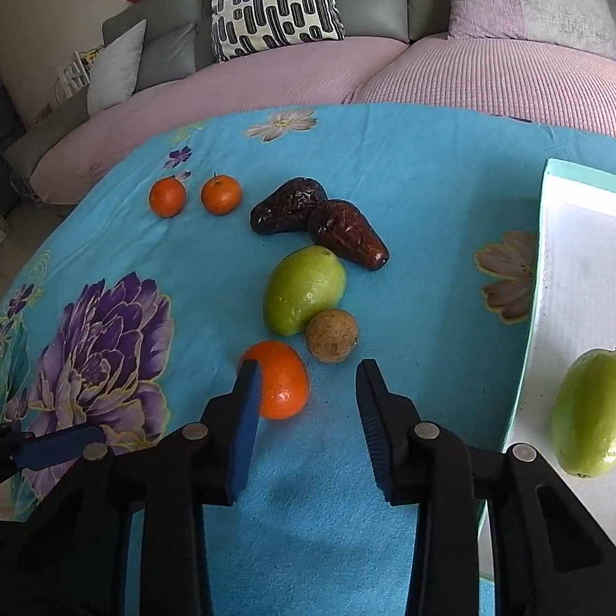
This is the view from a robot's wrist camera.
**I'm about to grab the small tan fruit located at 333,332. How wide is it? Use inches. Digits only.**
0.9

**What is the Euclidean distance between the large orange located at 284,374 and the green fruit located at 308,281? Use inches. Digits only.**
1.9

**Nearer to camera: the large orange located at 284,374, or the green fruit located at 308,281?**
large orange

